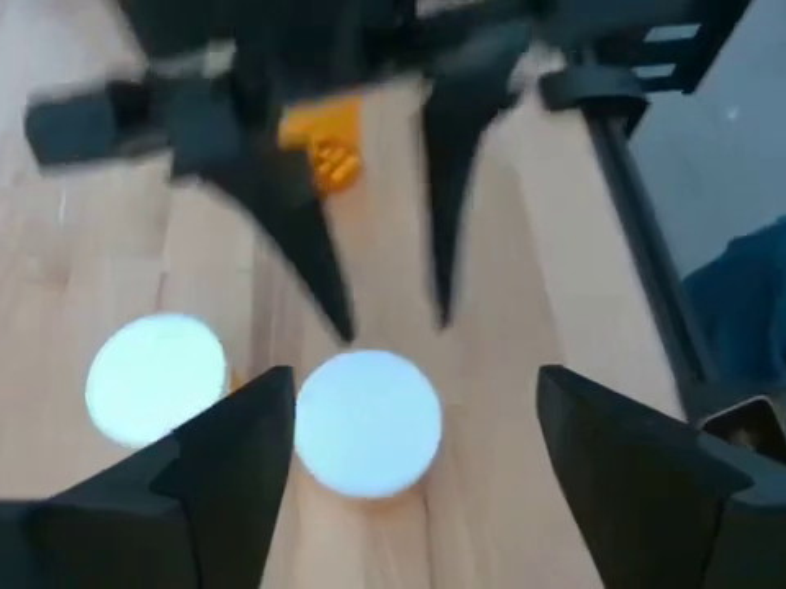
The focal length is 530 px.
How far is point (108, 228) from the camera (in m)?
0.276
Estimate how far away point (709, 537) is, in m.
0.060
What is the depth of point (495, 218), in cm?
26.6
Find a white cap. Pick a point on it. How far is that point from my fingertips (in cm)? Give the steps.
Where the fingertips would meet: pixel (420, 392), depth ~ 11.0 cm
White cap: pixel (158, 378), depth ~ 16.5 cm
Ahead = object depth - fingertip depth = 16.5 - 11.0 = 5.5 cm
Right of the fingertips ~ -7.7 cm
Down from the fingertips ~ 0.6 cm
Straight-line distance = sqrt(ahead**2 + right**2 + down**2) = sqrt(5.5**2 + (-7.7)**2 + 0.6**2) = 9.5 cm
